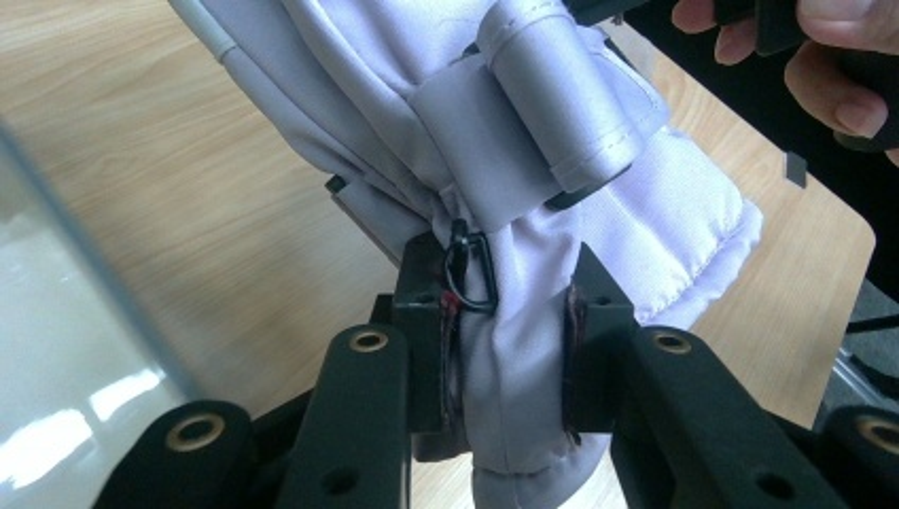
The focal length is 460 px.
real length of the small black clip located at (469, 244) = 18 mm
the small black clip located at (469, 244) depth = 89 mm
